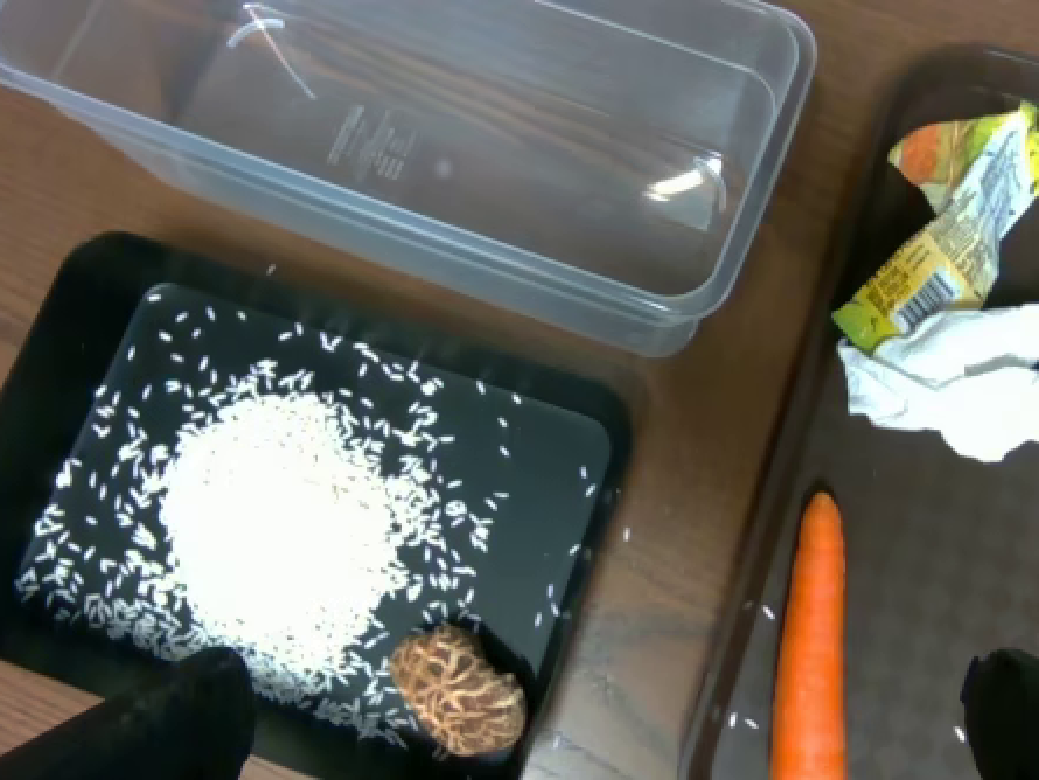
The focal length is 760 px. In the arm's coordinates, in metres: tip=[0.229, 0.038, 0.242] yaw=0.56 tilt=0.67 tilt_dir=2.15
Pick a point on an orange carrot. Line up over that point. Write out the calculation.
Orange carrot: pixel (809, 750)
Where the gripper would land: (619, 614)
Gap right in the image ~ 0.077 m
Gap up in the image ~ -0.053 m
Image right, in the arm's axes = (cos(yaw), sin(yaw)) = (cos(0.56), sin(0.56)) = (0.847, 0.531)
Image up, in the arm's axes = (-sin(yaw), cos(yaw)) = (-0.531, 0.847)
Move = gap right * image right + gap up * image up = 0.077 * (0.847, 0.531) + (-0.053) * (-0.531, 0.847) = (0.093, -0.004) m
Goal = tip + move = (0.229, 0.038) + (0.093, -0.004) = (0.322, 0.034) m
Distance to move = sqrt(0.093**2 + (-0.004)**2) = 0.093 m
Lined up to begin with (within 0.02 m)? 0.093 >= 0.02, so no
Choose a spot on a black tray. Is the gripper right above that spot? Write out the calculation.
Black tray: pixel (124, 269)
Where the gripper would land: (619, 614)
Gap right in the image ~ -0.242 m
Gap up in the image ~ 0.160 m
Image right, in the arm's axes = (cos(yaw), sin(yaw)) = (cos(0.56), sin(0.56)) = (0.847, 0.531)
Image up, in the arm's axes = (-sin(yaw), cos(yaw)) = (-0.531, 0.847)
Move = gap right * image right + gap up * image up = -0.242 * (0.847, 0.531) + 0.160 * (-0.531, 0.847) = (-0.290, 0.007) m
Goal = tip + move = (0.229, 0.038) + (-0.290, 0.007) = (-0.061, 0.045) m
Distance to move = sqrt((-0.290)**2 + 0.007**2) = 0.290 m
Lined up (within 0.02 m)? 0.290 >= 0.02, so no
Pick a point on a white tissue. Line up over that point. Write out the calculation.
White tissue: pixel (949, 381)
Where the gripper would land: (619, 614)
Gap right in the image ~ 0.142 m
Gap up in the image ~ 0.099 m
Image right, in the arm's axes = (cos(yaw), sin(yaw)) = (cos(0.56), sin(0.56)) = (0.847, 0.531)
Image up, in the arm's axes = (-sin(yaw), cos(yaw)) = (-0.531, 0.847)
Move = gap right * image right + gap up * image up = 0.142 * (0.847, 0.531) + 0.099 * (-0.531, 0.847) = (0.068, 0.159) m
Goal = tip + move = (0.229, 0.038) + (0.068, 0.159) = (0.297, 0.197) m
Distance to move = sqrt(0.068**2 + 0.159**2) = 0.173 m
Lined up to begin with (within 0.02 m)? 0.173 >= 0.02, so no
